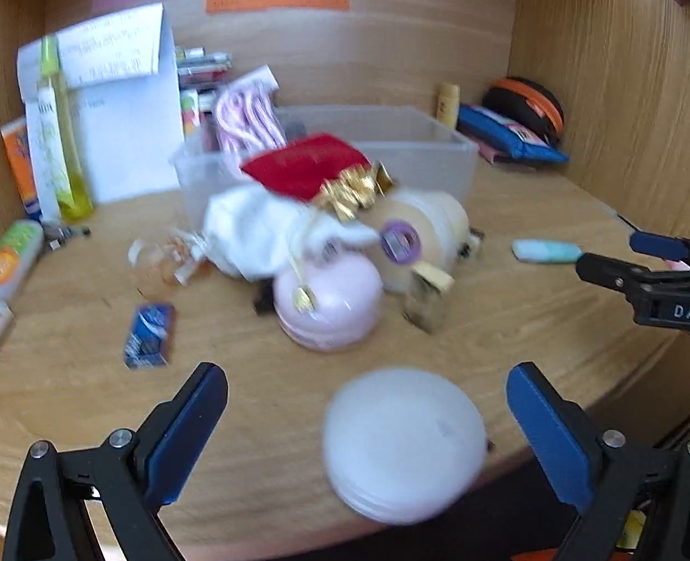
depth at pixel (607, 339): 19cm
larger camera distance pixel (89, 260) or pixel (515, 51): pixel (515, 51)
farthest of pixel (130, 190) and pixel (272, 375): pixel (130, 190)
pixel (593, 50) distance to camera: 31cm
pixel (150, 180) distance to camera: 35cm
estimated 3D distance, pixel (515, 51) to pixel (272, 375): 65cm
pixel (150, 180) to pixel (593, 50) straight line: 63cm
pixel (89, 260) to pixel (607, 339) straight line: 43cm
